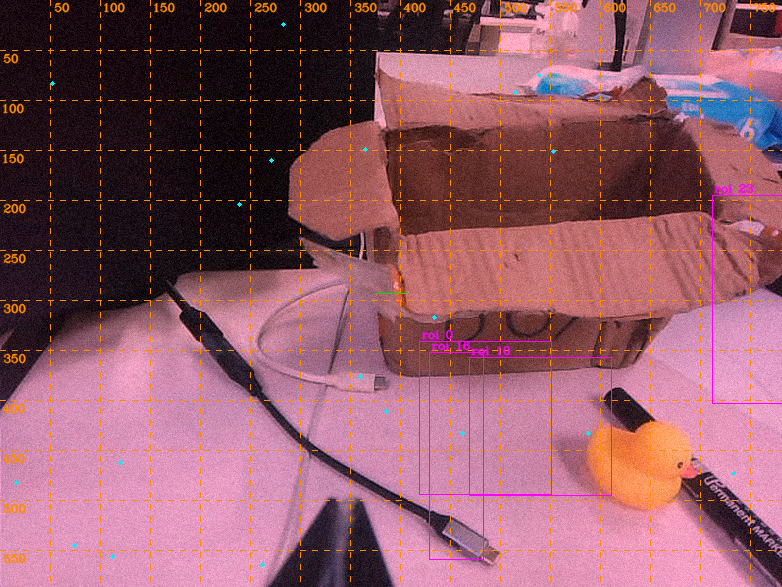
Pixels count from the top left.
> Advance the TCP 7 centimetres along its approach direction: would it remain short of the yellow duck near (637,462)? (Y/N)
Y
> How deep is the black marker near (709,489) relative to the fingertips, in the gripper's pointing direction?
14 centimetres
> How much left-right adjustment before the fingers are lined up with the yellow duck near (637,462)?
Right: 13 centimetres
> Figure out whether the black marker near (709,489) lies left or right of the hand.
Right
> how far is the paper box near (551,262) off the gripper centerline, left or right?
Right: 8 centimetres
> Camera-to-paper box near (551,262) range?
26 centimetres
